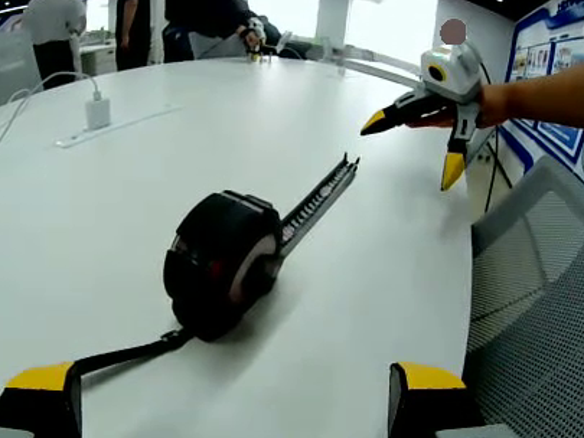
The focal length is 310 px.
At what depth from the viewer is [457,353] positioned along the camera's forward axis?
0.698 ft

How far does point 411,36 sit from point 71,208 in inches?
222.01

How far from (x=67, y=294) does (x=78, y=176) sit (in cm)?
20.3

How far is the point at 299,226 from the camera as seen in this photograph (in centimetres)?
29.5

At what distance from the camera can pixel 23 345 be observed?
0.137 m

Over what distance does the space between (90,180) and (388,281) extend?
1.169 ft

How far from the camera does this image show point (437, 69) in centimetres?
32.0

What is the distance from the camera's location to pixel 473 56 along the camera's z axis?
28.7cm

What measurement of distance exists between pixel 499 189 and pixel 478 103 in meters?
3.037

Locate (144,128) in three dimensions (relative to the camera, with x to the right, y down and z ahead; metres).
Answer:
(-0.251, -0.161, 0.471)

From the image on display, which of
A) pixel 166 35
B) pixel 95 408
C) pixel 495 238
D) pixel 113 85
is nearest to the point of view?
pixel 95 408

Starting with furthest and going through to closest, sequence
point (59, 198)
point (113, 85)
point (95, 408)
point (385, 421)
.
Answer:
1. point (113, 85)
2. point (59, 198)
3. point (385, 421)
4. point (95, 408)

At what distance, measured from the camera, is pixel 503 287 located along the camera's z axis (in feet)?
0.953

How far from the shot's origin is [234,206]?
6.67 inches

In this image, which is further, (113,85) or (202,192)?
(113,85)

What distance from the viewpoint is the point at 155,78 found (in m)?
0.838

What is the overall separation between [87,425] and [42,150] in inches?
17.61

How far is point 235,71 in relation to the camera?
1060mm

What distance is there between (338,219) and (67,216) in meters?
0.293

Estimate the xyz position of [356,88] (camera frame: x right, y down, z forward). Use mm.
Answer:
(274, -520, 1132)

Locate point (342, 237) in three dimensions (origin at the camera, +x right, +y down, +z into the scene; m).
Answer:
(0.052, 0.018, 0.310)

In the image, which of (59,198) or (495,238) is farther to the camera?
(495,238)

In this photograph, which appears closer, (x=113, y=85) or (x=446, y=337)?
(x=446, y=337)
